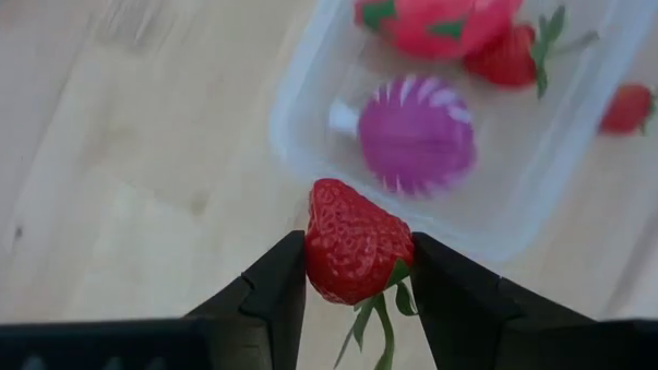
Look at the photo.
Find the depth of the spot at pixel 601,111. I need it in inches. Answer: approximately 7.7 in
How far from the camera would you say the spot at pixel 216,269 is? I need it in inches. Answer: approximately 7.7 in
Along the viewing direction, how far away is the spot at pixel 505,126? I need it in inches. Answer: approximately 7.7 in
Report the depth value at the spot at pixel 505,276. I need it in inches. Answer: approximately 7.9 in
